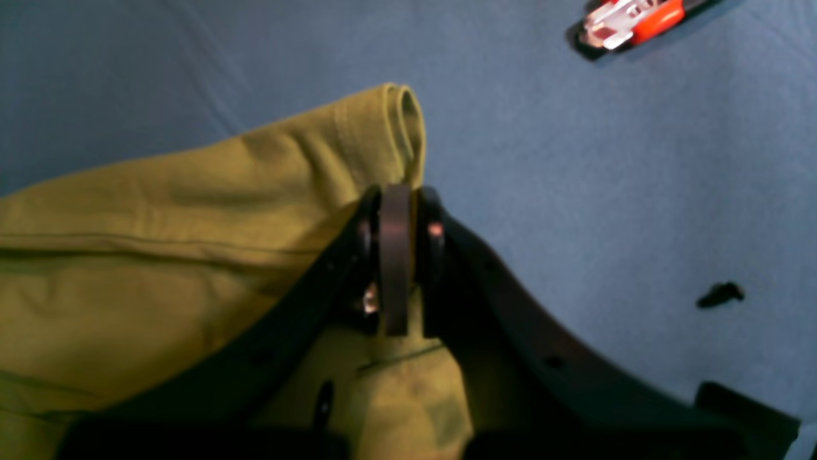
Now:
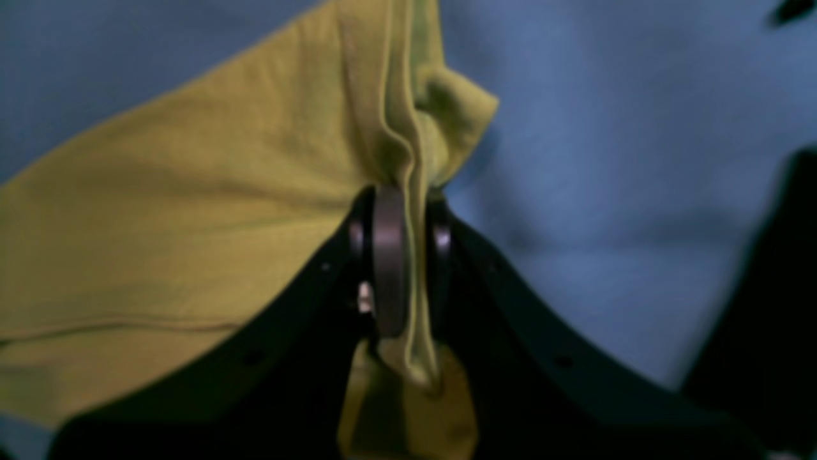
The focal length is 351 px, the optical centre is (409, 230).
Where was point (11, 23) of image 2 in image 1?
[69, 143]
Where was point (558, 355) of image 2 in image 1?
on the gripper
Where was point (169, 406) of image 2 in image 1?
on the gripper
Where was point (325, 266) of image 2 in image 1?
on the gripper
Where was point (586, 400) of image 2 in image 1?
on the gripper
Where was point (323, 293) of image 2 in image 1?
on the gripper
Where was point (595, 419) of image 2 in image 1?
on the gripper
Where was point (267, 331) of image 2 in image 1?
on the gripper
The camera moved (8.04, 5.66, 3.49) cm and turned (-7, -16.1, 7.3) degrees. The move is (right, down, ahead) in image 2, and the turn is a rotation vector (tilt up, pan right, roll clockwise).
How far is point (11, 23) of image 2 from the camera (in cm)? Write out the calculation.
Match in image 1: (69, 143)
Lens distortion: too large to triangulate
Depth by eye ~ 17.0 cm
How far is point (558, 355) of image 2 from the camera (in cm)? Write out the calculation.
Match in image 1: it moves with the camera, so can't triangulate
Depth by eye ~ 5.7 cm
